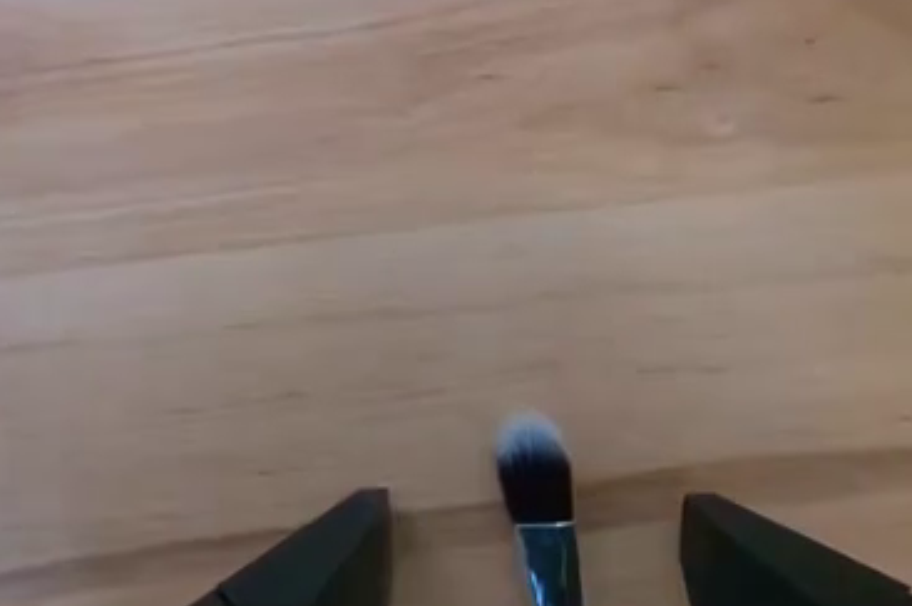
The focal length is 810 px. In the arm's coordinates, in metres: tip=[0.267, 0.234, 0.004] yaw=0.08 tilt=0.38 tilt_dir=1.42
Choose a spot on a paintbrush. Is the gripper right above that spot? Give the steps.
Paintbrush: pixel (550, 599)
Going straight down, the gripper lands at: (538, 522)
Error right in the picture ≈ 0.001 m
Error up in the picture ≈ -0.009 m
Picture right, in the arm's axes = (cos(yaw), sin(yaw)) = (cos(0.08), sin(0.08)) = (0.997, 0.080)
Picture up, in the arm's axes = (-sin(yaw), cos(yaw)) = (-0.080, 0.997)
Move = error right × picture right + error up × picture up = 0.001 × (0.997, 0.080) + (-0.009) × (-0.080, 0.997) = (0.002, -0.009) m
New position = tip + move = (0.267, 0.234) + (0.002, -0.009) = (0.269, 0.225) m
Length of the move = √(0.002² + (-0.009)²) = 0.009 m
Lined up (within 0.02 m)? 0.009 < 0.02, so yes
